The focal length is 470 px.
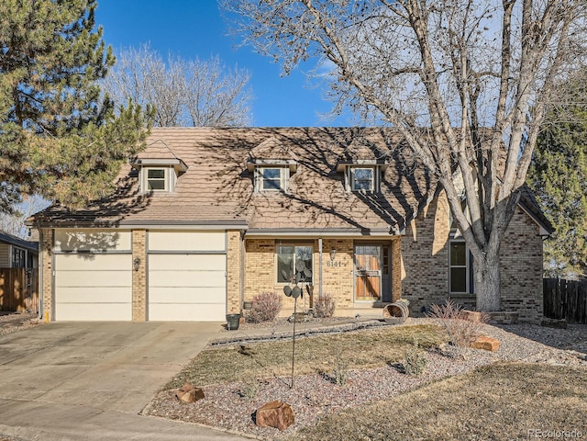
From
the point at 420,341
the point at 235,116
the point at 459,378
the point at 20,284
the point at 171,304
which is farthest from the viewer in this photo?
the point at 235,116

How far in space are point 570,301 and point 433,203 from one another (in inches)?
216

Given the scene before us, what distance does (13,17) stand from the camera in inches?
406

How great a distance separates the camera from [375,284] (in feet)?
53.2

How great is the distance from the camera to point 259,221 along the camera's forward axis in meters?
15.1

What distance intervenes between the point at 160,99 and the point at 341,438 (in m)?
27.0

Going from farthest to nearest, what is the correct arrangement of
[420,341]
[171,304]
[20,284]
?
[20,284] > [171,304] > [420,341]

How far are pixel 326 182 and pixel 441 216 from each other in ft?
13.7

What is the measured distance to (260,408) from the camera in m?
5.80

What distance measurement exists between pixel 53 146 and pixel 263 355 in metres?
6.81

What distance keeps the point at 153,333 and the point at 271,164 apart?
23.1 ft

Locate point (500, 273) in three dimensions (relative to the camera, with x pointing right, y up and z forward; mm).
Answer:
(6523, -1663, 14750)

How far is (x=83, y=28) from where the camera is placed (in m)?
12.5

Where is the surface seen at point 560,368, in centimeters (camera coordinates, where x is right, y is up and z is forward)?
(440, -244, 770)

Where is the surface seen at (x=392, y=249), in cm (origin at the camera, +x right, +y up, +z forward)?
(341, -100, 1619)

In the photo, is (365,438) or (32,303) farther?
(32,303)

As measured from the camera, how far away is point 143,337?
11695 mm

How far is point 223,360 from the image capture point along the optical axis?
29.5 ft

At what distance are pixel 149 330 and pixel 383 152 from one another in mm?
10163

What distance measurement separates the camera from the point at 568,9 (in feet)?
38.1

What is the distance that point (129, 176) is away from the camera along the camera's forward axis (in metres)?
16.6

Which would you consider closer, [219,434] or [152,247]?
[219,434]

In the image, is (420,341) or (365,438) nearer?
(365,438)
